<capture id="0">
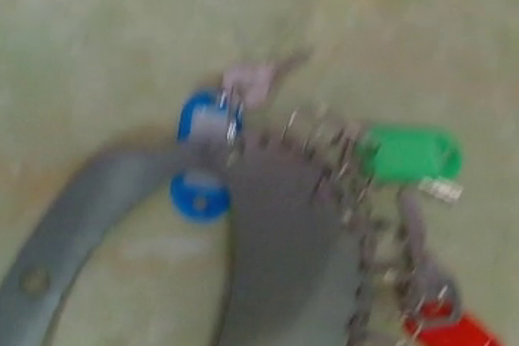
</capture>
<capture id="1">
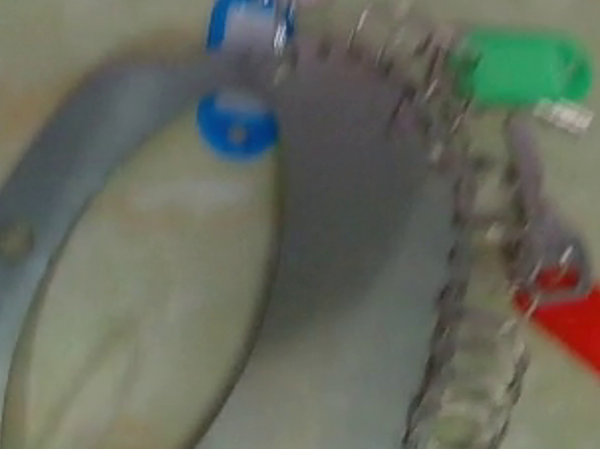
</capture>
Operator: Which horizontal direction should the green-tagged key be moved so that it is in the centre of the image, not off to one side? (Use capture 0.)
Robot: left
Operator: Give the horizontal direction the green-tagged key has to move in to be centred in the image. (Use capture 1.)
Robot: left
